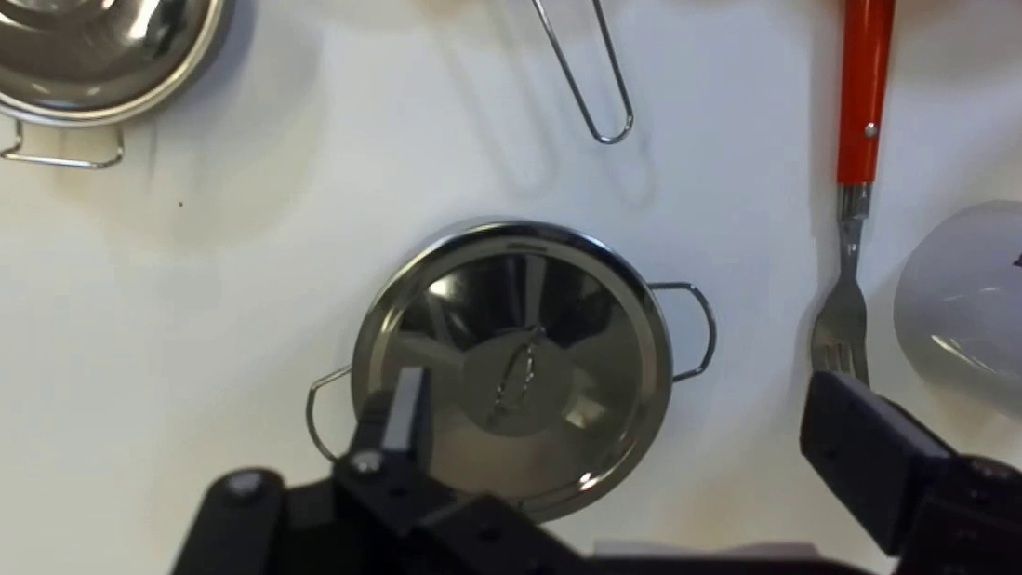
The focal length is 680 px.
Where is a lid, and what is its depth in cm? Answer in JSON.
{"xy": [468, 304], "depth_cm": 21.9}
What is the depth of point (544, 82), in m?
0.25
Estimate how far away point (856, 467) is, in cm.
14.0
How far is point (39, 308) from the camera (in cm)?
26.2
